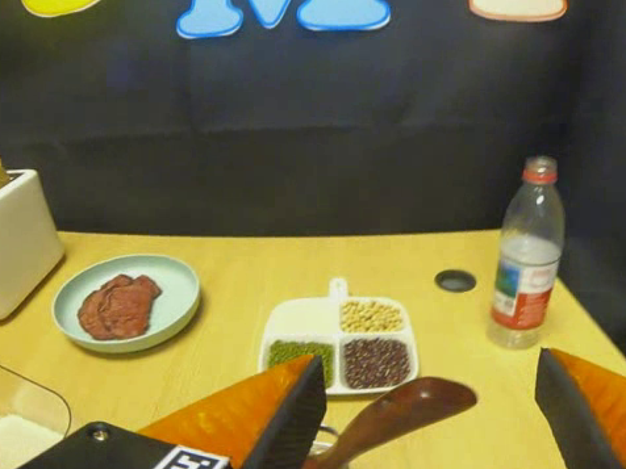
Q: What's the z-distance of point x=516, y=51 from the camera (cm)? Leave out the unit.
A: 56.5
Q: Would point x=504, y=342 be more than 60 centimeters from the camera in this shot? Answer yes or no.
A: no
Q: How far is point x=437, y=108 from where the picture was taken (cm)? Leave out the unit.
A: 62.5
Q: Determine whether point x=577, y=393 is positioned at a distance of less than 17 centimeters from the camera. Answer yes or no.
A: yes
